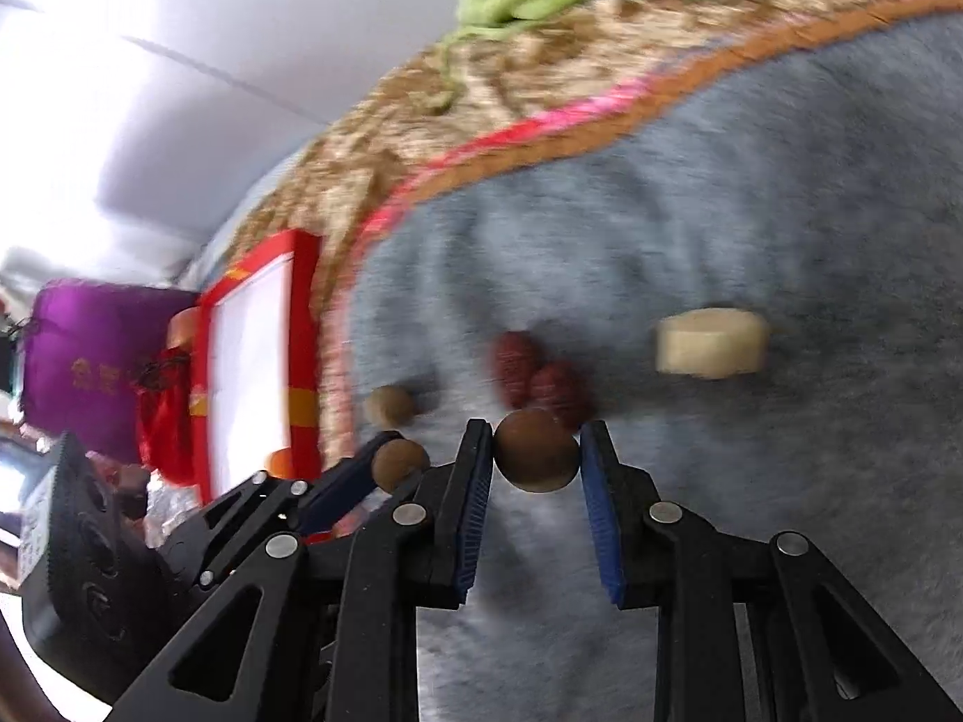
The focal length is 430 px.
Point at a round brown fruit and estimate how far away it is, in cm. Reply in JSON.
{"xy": [535, 451], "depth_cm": 11.3}
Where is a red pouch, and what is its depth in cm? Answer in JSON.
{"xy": [175, 438], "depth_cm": 35.4}
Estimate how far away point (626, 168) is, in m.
0.14
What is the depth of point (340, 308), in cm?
23.2
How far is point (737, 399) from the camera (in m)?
0.11
